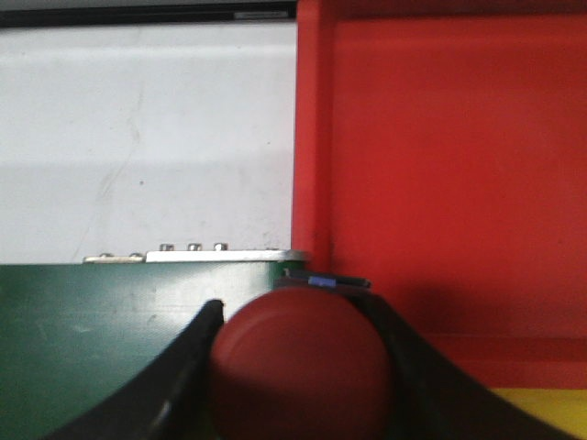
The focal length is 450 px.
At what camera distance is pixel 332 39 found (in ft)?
1.024

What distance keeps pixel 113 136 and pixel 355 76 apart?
0.568ft

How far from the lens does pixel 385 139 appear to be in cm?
29.9

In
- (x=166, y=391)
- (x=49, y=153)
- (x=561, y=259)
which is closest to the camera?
(x=166, y=391)

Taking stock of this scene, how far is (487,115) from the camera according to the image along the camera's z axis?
29.8 centimetres

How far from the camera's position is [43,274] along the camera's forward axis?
0.226 m

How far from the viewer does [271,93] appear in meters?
0.316

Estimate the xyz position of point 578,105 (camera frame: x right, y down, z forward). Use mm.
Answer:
(186, -67, 295)

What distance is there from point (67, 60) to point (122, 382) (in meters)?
0.240

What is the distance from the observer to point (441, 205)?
28.7 centimetres

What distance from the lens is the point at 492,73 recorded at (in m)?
0.304

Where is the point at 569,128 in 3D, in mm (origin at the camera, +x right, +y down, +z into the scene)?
(179, -52, 293)

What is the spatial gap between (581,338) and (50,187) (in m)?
0.347

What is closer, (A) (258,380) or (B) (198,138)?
(A) (258,380)

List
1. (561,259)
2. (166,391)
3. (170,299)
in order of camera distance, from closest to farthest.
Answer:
(166,391) < (170,299) < (561,259)

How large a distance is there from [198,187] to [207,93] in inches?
2.72

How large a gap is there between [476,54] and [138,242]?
0.851ft

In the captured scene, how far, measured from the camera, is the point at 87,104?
324mm

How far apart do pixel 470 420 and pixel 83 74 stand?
13.46 inches

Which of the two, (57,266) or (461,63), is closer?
(57,266)

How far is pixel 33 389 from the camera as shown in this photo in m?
0.216

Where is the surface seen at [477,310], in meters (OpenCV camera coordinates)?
(0.111, 0.060, 0.270)

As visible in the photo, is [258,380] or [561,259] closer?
[258,380]
